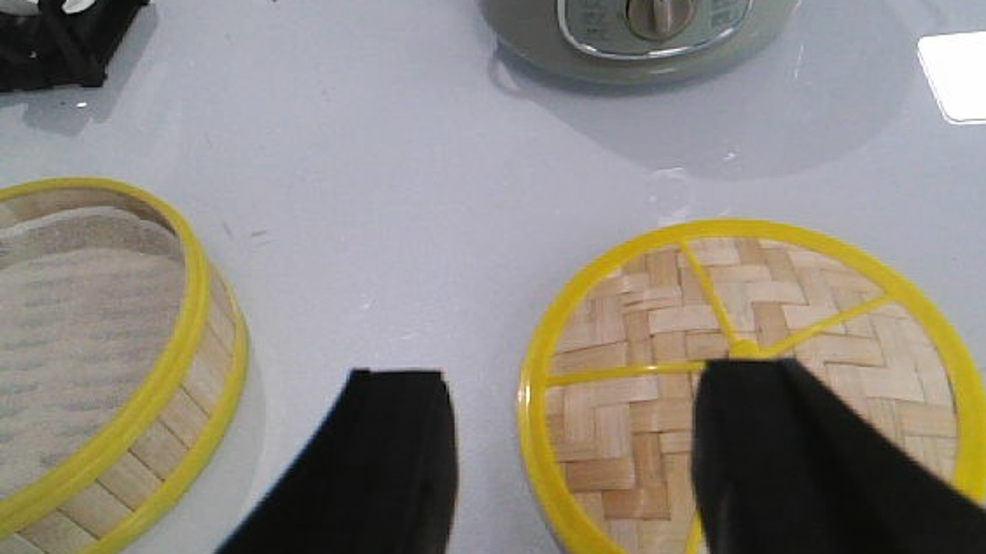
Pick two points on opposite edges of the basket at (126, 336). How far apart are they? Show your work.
Real size ~ 19.3 cm
Edges: (124, 184), (124, 546)
Size in pixels = 546 - 184 = 362 px
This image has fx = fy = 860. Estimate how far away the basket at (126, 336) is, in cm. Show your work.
Depth = focal length * real size / size in pixels = 860 * 19.3 / 362 = 45.9 cm
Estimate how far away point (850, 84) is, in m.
0.581
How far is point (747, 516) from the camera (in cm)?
8.3
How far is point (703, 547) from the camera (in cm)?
36.4
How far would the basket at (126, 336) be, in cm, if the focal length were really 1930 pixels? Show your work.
Depth = focal length * real size / size in pixels = 1930 * 19.3 / 362 = 102.9 cm
